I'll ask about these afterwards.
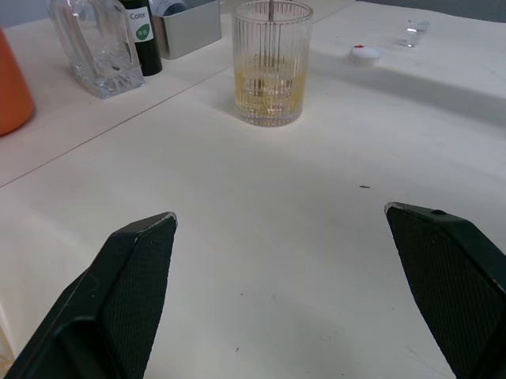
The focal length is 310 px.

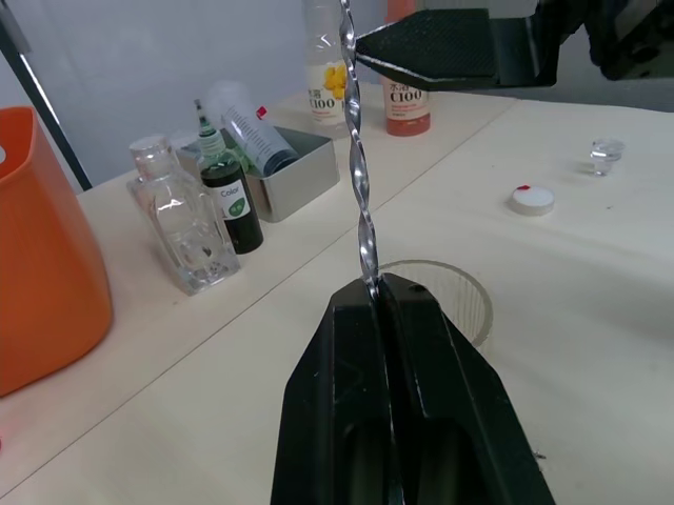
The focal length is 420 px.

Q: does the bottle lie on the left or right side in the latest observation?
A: left
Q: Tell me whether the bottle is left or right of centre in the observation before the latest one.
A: left
